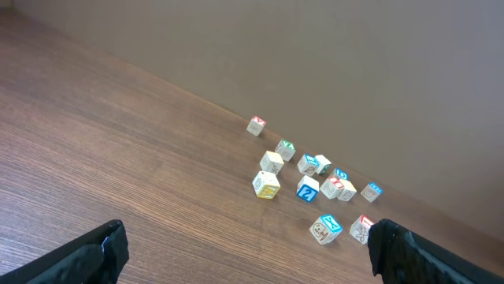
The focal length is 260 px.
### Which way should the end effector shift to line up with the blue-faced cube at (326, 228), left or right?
right

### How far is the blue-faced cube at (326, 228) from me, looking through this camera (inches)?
14.7

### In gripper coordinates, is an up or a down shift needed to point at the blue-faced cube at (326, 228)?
down

